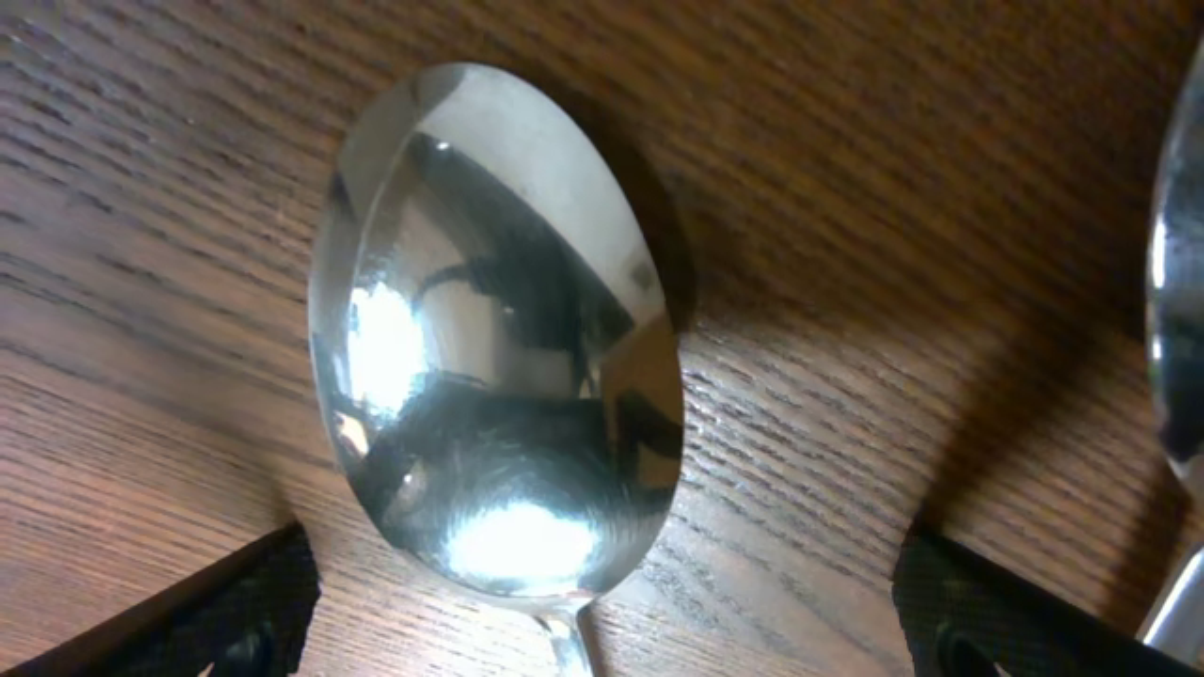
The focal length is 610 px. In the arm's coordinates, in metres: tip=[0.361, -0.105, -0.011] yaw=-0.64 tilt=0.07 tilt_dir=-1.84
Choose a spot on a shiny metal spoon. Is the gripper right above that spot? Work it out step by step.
Shiny metal spoon: pixel (495, 348)
Spot straight below the gripper: (595, 551)
Offset right in the picture: about -0.011 m
Offset up in the picture: about 0.043 m
Picture right, in the arm's axes = (cos(yaw), sin(yaw)) = (cos(-0.64), sin(-0.64)) = (0.802, -0.597)
Picture up, in the arm's axes = (-sin(yaw), cos(yaw)) = (0.597, 0.802)
Move = offset right * picture right + offset up * picture up = -0.011 * (0.802, -0.597) + 0.043 * (0.597, 0.802) = (0.017, 0.041) m
New position = tip + move = (0.361, -0.105) + (0.017, 0.041) = (0.378, -0.064) m
Distance to move = sqrt(0.017^2 + 0.041^2) = 0.044 m
Lined up (within 0.02 m)? 0.044 >= 0.02, so no
